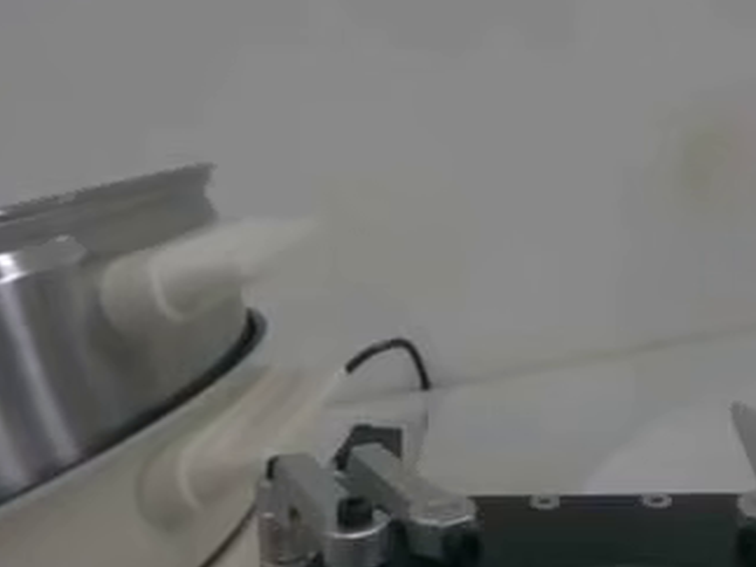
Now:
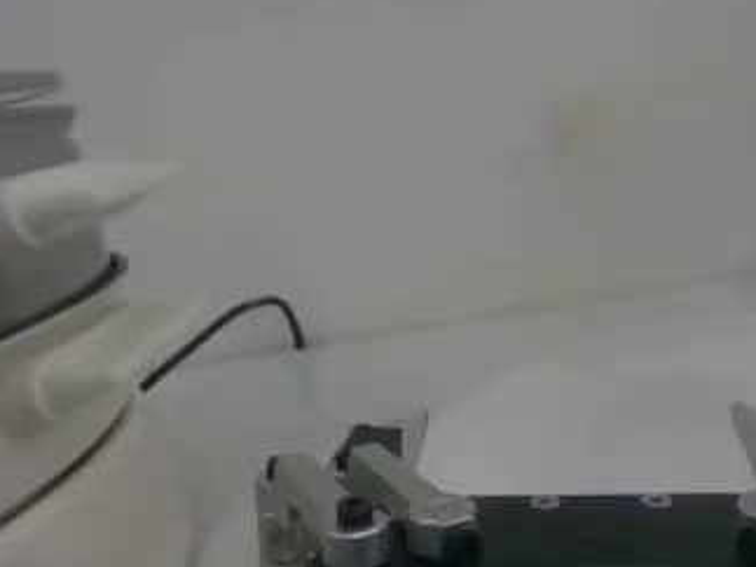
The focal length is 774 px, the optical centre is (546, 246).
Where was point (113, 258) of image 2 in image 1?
[252, 320]
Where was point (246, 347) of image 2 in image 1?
[371, 390]
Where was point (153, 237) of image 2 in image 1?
[291, 291]
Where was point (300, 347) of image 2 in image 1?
[426, 388]
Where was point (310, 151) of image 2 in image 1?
[435, 189]
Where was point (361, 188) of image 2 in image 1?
[488, 226]
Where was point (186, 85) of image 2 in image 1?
[313, 129]
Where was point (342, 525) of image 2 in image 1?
on the gripper
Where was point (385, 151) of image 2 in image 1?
[511, 186]
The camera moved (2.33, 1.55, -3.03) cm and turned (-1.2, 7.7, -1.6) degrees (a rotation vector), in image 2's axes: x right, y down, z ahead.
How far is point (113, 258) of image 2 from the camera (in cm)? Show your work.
In image 1: (252, 320)
Lens distortion: small
Without the rotation = (252, 320) rotated by (1.2, -7.7, 1.6) degrees = (125, 298)
Parallax in y = 298 - 258 = 40 px
Pixels from centre = 298 - 246 = 52 px
Depth = (focal length * move down - pixels from centre * move ahead) / parallax = (774 * 1.55 - 52 * (-3.03)) / 40 = (1199.7 - (-157.56)) / 40 = 1357.26 / 40 = 33.9 cm
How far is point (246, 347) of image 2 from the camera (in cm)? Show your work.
In image 1: (371, 390)
Lens distortion: small
Without the rotation = (371, 390) rotated by (1.2, -7.7, 1.6) degrees = (254, 372)
Parallax in y = 372 - 347 = 25 px
Pixels from centre = 372 - 246 = 126 px
Depth = (focal length * move down - pixels from centre * move ahead) / parallax = (774 * 1.55 - 126 * (-3.03)) / 25 = (1199.7 - (-381.78)) / 25 = 1581.48 / 25 = 63.3 cm
